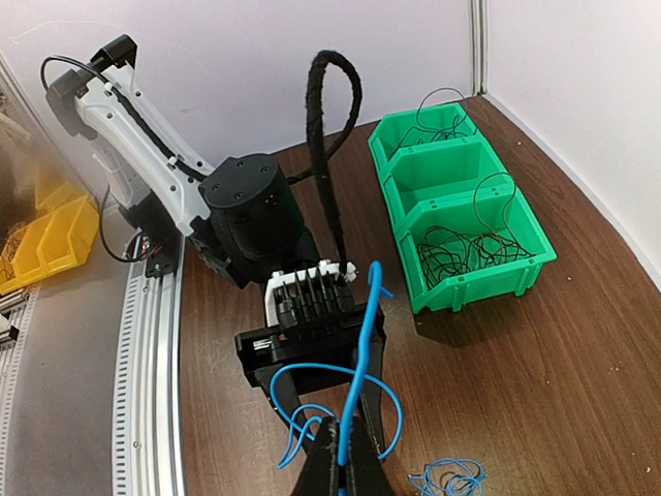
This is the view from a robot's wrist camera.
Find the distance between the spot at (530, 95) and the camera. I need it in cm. Around 59.6 cm
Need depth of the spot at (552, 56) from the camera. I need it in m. Around 0.481 m
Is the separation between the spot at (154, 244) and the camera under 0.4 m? No
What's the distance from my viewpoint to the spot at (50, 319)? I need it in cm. Around 57.5 cm
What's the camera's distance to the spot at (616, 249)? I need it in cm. Around 41.4 cm
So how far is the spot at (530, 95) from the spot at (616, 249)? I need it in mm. Around 363 mm
